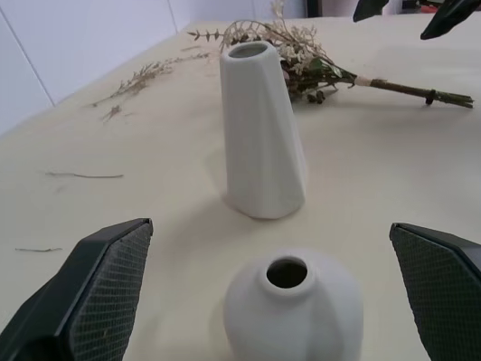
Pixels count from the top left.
[request] Figure out the length of the tall vase at [264, 156]. Measure in mm. Return JSON.
[reply] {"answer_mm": 138}
[request] Check whether the width of the tall vase at [264, 156] is under 30 mm. Return JSON.
[reply] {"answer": false}
